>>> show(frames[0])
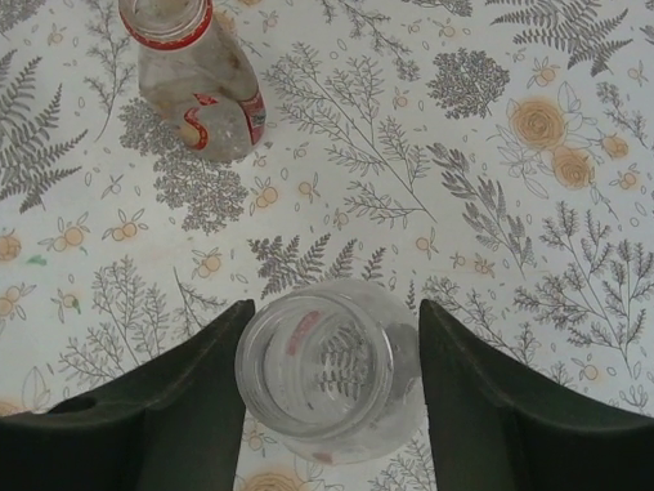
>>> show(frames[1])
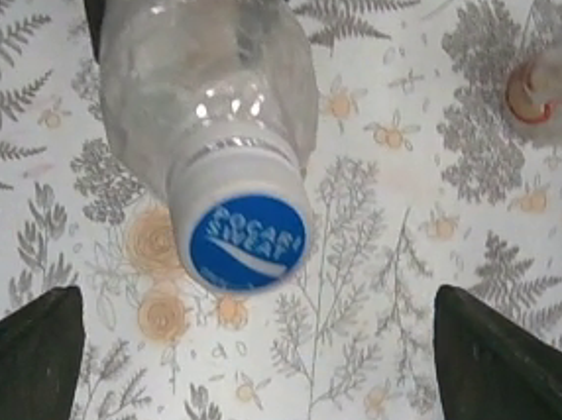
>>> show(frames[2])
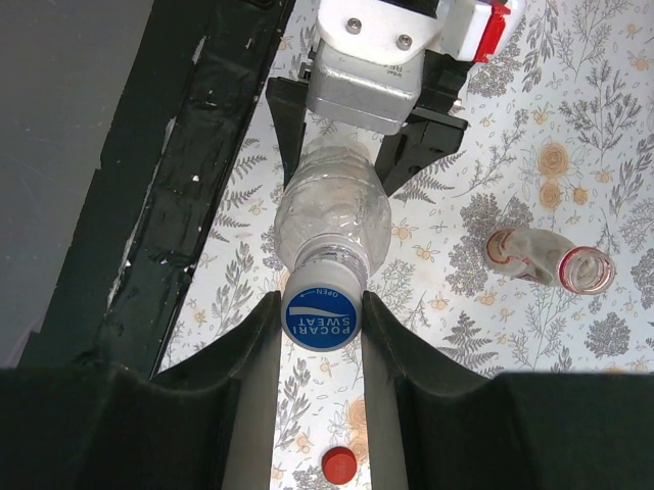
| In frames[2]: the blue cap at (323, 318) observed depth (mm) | 130 |
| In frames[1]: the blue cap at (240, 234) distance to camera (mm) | 159 |
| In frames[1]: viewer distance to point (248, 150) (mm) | 166 |
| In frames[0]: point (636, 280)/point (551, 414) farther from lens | point (636, 280) |
